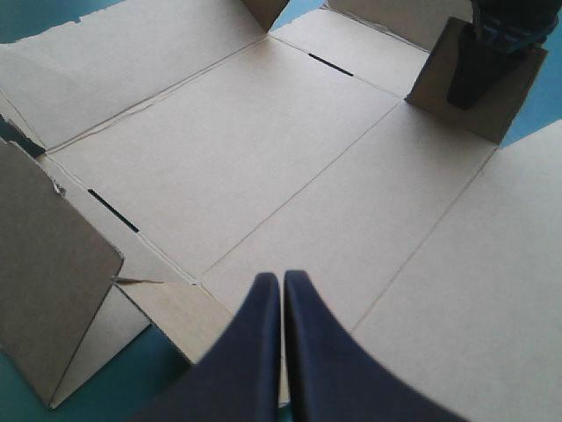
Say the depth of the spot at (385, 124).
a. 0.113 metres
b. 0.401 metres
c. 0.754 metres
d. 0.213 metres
b
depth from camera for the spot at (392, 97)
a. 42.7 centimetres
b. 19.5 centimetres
a
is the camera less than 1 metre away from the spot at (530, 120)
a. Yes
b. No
a
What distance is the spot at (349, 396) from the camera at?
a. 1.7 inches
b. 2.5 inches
b
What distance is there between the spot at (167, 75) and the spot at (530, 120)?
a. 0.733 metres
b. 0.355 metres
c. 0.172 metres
b
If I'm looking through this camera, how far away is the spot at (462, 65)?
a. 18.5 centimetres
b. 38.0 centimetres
b
